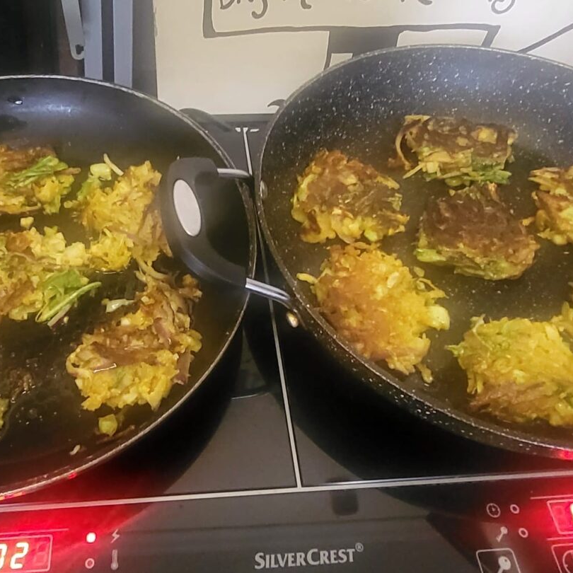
- What is the distance between the camera and the black pan handle grip? Use cm.
= 42.7
- Find the depth of the golden brown fritter at (530, 374). Use cm.
= 43.8
- The spot at (228, 102) is how far from the camera? Use cm.
= 56.1
- Measure how far the black pan handle grip at (196, 224) and the golden brown fritter at (530, 374) are from each other. Use cm.
= 18.8
- Looking at this photo, what's the depth of the spot at (312, 484)? Use cm.
= 40.2
